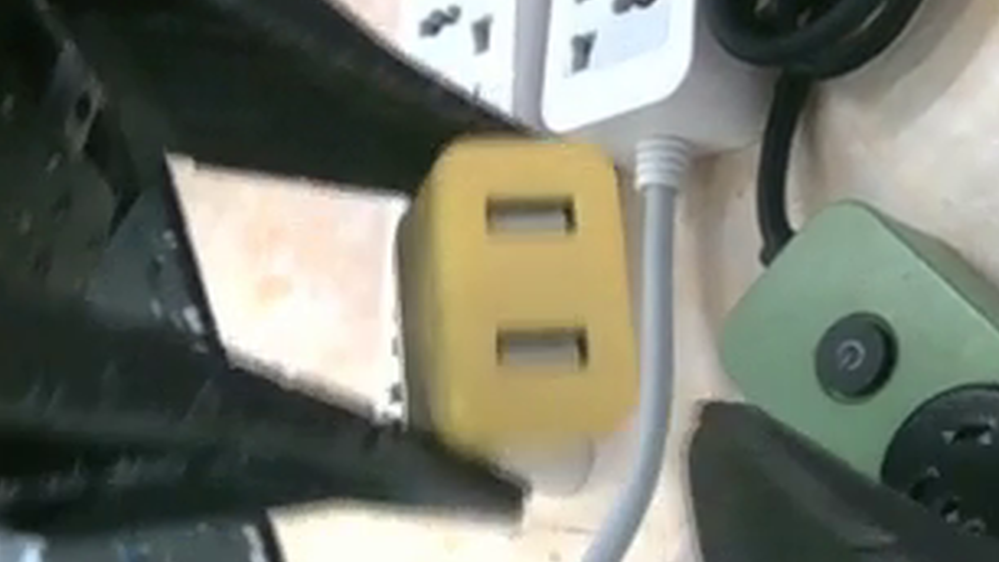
Measured across, the yellow plug comes to 3.0 centimetres.
The yellow plug at [517, 321] lies at a distance from the green socket strip at [883, 351] of about 10.9 centimetres.
The camera's distance to the green socket strip comes out to 26.2 centimetres.
